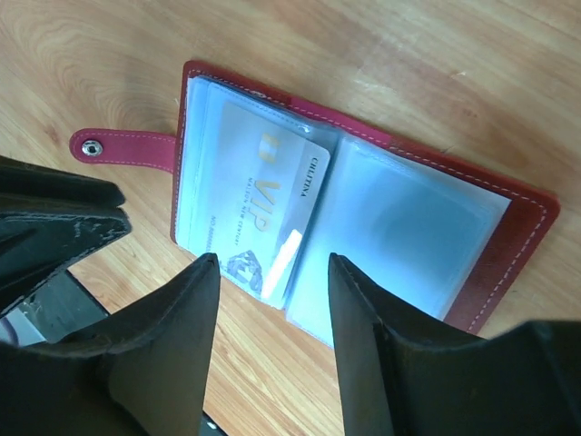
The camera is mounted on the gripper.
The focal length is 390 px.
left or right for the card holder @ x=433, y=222 Right.
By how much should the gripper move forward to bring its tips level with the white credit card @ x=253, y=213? About 1.4 in.
